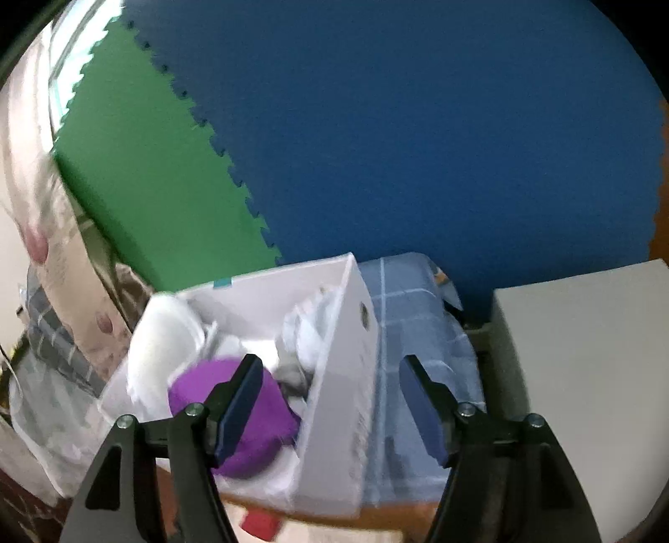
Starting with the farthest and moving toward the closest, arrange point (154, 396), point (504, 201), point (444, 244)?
point (444, 244) → point (504, 201) → point (154, 396)

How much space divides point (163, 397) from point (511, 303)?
1.562 feet

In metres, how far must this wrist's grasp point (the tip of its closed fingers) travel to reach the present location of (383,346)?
0.18

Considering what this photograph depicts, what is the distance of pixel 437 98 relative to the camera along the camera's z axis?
286 mm

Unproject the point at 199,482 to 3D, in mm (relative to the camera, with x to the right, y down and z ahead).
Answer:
(-32, 47, 43)

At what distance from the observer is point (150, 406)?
0.24 metres

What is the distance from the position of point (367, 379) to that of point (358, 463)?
8.1 centimetres

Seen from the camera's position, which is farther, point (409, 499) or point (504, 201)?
point (504, 201)

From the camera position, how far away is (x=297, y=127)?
368 millimetres

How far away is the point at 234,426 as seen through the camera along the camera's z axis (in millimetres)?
74

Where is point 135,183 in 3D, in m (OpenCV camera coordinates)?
(-0.529, -0.283, 0.503)

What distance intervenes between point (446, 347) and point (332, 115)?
1.235ft

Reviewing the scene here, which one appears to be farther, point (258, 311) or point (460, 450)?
point (258, 311)

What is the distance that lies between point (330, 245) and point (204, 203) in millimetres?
306

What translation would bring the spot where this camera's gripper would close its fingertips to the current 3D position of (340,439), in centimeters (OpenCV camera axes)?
(0.5, 6.3, 2.0)

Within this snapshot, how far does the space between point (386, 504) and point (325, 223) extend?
451 millimetres

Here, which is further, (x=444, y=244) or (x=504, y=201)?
(x=444, y=244)

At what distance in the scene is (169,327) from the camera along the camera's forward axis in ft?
0.89

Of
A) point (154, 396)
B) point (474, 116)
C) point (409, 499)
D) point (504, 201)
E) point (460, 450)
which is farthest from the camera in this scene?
point (504, 201)

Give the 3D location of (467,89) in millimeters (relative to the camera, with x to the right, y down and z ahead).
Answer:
(208, -304, 260)

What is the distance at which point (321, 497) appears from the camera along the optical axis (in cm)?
10.9

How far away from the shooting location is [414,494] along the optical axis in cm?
14.9

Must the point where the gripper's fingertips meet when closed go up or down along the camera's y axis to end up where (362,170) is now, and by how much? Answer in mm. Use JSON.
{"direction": "up", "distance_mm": 235}

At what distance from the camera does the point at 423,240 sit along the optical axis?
45.6 cm

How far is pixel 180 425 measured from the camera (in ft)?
0.20

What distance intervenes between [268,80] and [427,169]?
12.12 inches

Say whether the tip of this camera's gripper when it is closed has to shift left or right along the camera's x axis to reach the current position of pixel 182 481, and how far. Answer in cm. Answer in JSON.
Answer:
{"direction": "left", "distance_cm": 3.8}
